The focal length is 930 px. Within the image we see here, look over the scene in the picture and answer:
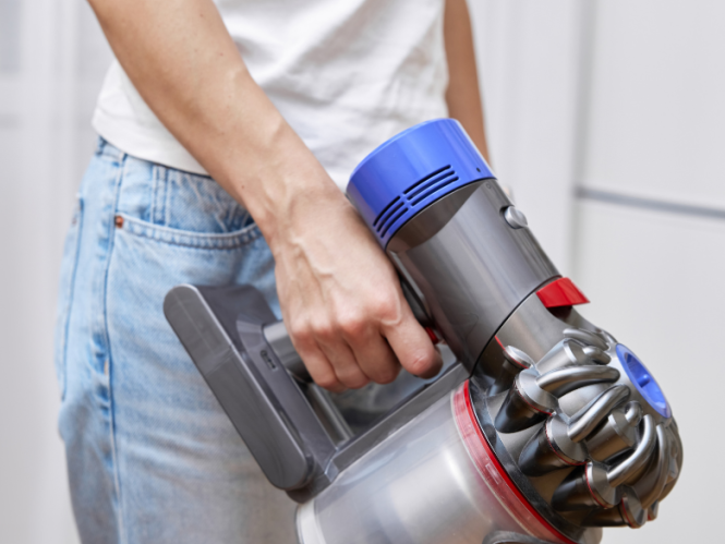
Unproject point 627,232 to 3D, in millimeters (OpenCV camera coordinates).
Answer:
(430, -63, 1514)

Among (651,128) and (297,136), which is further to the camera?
(651,128)

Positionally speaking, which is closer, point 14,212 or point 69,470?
point 69,470

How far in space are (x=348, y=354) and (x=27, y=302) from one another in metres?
1.06

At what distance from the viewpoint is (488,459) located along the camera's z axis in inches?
19.9

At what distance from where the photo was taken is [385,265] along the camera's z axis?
56cm

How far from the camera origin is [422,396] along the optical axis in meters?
0.58

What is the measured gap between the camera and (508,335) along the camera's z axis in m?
0.52

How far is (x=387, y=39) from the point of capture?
0.66 metres

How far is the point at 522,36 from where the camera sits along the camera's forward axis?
165cm

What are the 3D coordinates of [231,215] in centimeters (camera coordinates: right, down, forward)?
(-9, -4, 63)

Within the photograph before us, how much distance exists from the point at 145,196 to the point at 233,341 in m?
0.12

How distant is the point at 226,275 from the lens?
0.64 meters

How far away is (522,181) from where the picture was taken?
164 centimetres

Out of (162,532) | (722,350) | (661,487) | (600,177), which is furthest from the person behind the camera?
(600,177)

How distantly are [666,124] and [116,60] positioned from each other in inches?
38.1

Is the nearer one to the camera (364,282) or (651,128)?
(364,282)

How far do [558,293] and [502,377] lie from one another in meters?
0.06

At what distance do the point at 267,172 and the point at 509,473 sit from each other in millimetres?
227

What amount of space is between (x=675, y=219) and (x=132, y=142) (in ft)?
3.14

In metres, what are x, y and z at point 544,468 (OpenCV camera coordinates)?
(0.10, 0.10, 0.48)

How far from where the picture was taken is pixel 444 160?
1.78ft

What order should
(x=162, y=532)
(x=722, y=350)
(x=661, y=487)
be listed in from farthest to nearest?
(x=722, y=350), (x=162, y=532), (x=661, y=487)
